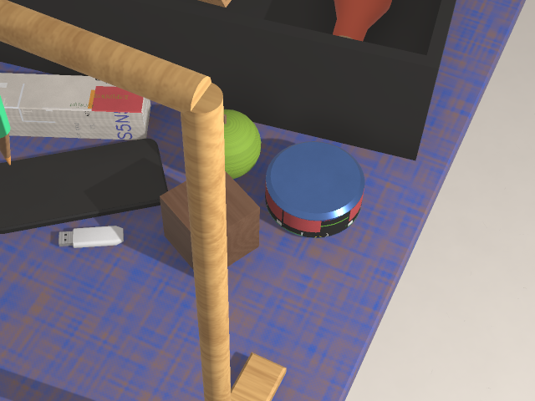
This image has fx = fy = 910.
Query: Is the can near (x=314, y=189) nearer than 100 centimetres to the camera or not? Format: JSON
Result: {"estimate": true}
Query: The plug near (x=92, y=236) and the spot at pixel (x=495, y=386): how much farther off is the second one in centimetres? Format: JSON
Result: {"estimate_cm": 59.3}
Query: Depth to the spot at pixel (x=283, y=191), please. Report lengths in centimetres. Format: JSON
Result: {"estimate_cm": 76.5}
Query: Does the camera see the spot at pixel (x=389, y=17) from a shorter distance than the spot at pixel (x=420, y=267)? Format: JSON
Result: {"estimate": true}
